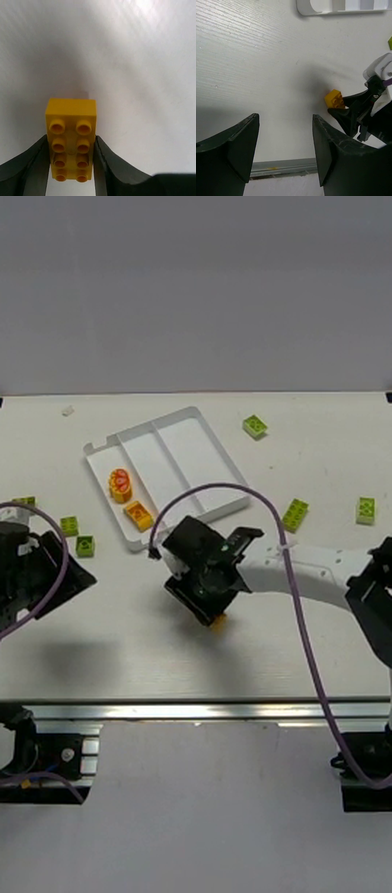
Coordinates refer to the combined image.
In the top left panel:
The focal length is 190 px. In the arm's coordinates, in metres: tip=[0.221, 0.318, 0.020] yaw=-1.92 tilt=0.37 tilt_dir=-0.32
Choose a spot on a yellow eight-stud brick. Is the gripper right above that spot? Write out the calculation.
Yellow eight-stud brick: pixel (70, 116)
Going straight down, the gripper lands at: (72, 139)
Error right in the picture ≈ 0.001 m
Error up in the picture ≈ 0.033 m
Picture right, in the arm's axes = (cos(yaw), sin(yaw)) = (cos(-1.92), sin(-1.92)) = (-0.342, -0.940)
Picture up, in the arm's axes = (-sin(yaw), cos(yaw)) = (0.940, -0.342)
Move = error right × picture right + error up × picture up = 0.001 × (-0.342, -0.940) + 0.033 × (0.940, -0.342) = (0.031, -0.012) m
Target = tip + move = (0.221, 0.318) + (0.031, -0.012) = (0.252, 0.306) m
Length of the move = √(0.031² + (-0.012)²) = 0.033 m
Lined up (within 0.02 m)? 0.033 ≥ 0.02, so no
